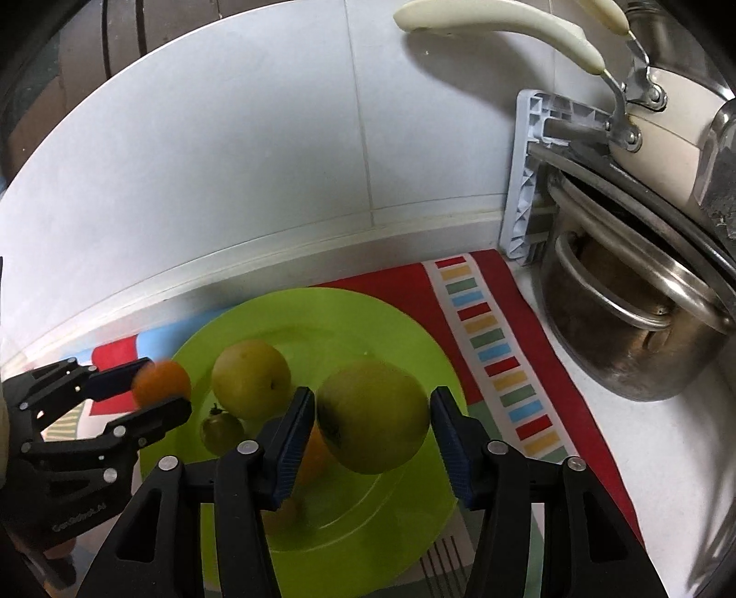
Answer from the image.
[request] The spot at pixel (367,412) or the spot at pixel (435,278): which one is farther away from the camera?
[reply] The spot at pixel (435,278)
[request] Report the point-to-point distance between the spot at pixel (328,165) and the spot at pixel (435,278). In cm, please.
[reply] Around 12.2 cm
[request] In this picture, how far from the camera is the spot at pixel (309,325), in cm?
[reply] Around 20.5 cm
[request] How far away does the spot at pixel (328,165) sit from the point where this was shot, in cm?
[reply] Around 18.8 cm
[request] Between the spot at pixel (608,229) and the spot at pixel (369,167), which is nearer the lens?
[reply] The spot at pixel (608,229)
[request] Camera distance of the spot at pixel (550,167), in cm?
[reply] Around 15.4 cm
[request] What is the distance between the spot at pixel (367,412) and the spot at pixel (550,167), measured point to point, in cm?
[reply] Around 20.2 cm
